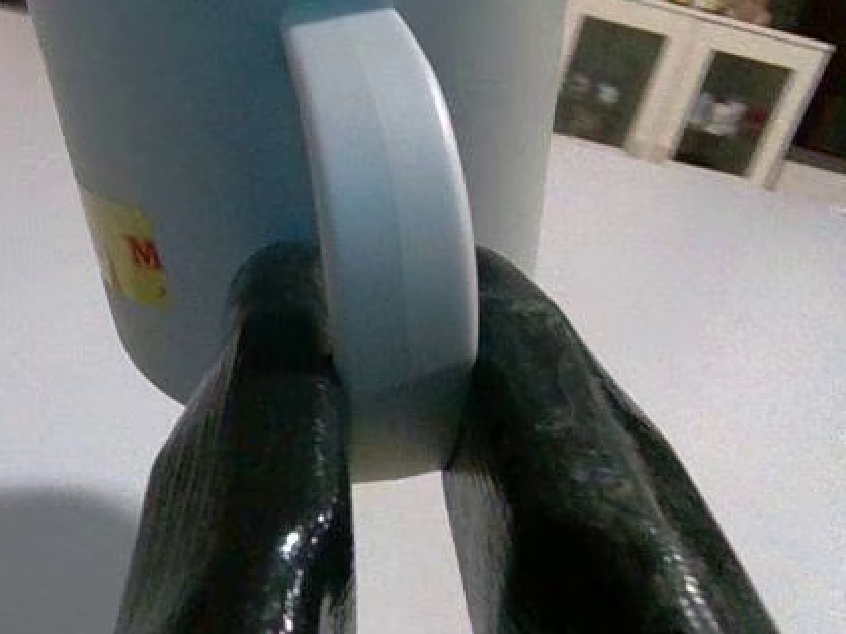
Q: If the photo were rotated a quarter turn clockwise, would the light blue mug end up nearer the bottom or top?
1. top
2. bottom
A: 1
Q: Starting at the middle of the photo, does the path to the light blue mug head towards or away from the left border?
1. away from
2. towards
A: 2
